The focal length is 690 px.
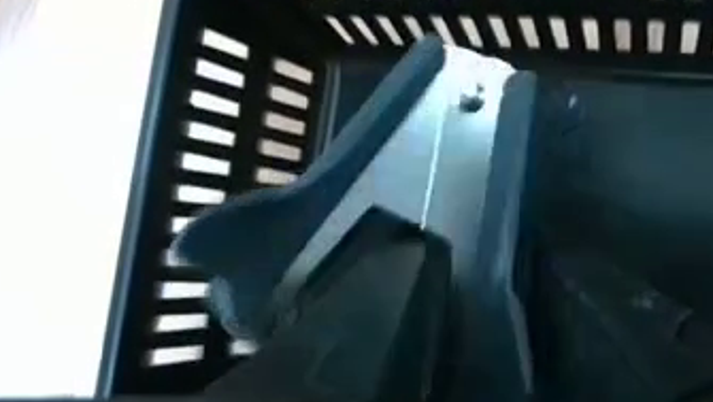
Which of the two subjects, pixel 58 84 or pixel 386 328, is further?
pixel 58 84

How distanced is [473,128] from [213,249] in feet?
0.14

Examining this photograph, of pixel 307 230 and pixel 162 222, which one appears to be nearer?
pixel 307 230

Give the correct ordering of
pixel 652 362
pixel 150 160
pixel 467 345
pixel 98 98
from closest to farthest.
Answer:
pixel 652 362 → pixel 467 345 → pixel 150 160 → pixel 98 98

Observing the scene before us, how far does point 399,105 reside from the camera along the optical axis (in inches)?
4.14

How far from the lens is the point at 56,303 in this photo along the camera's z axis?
0.729 ft

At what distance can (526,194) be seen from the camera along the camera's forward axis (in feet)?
0.32

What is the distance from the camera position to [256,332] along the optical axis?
105mm

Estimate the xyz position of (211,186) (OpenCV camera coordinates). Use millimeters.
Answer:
(-32, -4, 158)

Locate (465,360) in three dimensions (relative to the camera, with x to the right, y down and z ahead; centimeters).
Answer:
(1.5, 2.2, 9.5)

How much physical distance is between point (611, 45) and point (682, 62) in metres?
0.02

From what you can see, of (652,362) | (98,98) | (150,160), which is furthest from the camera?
(98,98)

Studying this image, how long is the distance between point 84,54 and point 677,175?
7.20 inches

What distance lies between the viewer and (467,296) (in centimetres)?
9.6

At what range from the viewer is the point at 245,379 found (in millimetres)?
65

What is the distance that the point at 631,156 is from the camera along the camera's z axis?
0.15 m

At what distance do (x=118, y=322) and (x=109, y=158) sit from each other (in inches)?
3.49

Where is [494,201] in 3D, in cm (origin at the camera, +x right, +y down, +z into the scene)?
(2.0, 0.0, 9.7)

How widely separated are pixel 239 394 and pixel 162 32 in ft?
0.34

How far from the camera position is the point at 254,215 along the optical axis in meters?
0.11

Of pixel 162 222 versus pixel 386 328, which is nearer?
pixel 386 328

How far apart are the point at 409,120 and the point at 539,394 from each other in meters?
0.04

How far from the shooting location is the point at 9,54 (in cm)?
24.0
